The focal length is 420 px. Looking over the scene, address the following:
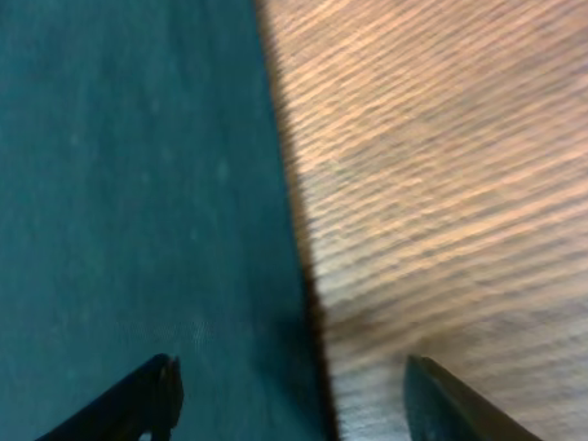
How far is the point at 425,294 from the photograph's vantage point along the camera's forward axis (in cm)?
9.8

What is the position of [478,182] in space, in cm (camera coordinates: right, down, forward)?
(4.2, -0.9, 9.5)

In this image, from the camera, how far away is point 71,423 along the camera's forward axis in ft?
0.20

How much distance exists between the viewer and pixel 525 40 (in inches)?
3.65

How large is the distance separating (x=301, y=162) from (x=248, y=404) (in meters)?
0.07

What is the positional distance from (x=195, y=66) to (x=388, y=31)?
61 millimetres

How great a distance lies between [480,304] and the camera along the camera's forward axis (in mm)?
94

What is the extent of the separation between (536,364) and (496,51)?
0.229 ft

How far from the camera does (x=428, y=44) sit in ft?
0.33

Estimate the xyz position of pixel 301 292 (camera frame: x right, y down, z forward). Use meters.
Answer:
(0.002, 0.019, 0.110)

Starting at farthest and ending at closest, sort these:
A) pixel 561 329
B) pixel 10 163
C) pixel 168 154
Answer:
1. pixel 10 163
2. pixel 168 154
3. pixel 561 329

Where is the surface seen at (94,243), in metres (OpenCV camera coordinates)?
(-0.071, 0.008, 0.150)

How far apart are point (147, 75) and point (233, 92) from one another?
0.04 metres

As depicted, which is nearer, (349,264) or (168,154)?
(349,264)

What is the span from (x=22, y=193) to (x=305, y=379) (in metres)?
0.14

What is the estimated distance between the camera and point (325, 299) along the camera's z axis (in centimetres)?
10.8

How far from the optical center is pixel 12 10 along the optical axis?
0.560ft

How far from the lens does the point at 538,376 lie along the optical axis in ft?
0.29

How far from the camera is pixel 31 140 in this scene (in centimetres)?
16.5

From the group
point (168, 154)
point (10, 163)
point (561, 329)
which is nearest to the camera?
point (561, 329)

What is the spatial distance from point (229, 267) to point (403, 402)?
0.197 ft

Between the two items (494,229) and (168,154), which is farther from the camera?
(168,154)

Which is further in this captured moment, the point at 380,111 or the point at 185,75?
the point at 185,75
